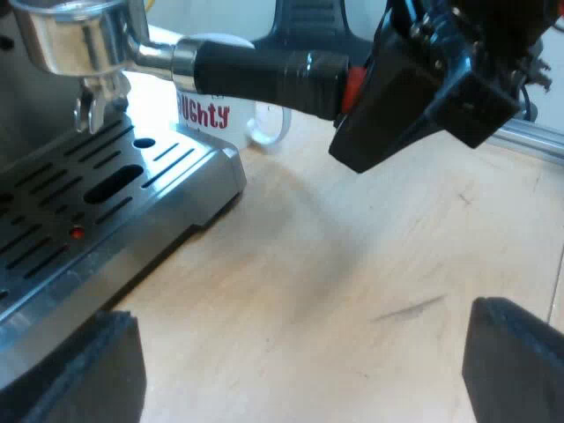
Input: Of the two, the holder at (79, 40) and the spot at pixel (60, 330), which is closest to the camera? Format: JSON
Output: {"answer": "holder at (79, 40)"}
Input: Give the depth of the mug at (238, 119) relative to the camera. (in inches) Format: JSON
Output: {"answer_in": 20.8}
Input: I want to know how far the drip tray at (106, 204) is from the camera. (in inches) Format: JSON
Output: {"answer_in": 15.5}
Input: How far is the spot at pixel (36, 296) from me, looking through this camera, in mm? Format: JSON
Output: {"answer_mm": 326}
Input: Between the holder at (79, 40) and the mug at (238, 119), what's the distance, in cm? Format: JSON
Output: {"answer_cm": 26.5}
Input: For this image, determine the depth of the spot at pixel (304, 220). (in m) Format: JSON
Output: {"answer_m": 0.483}
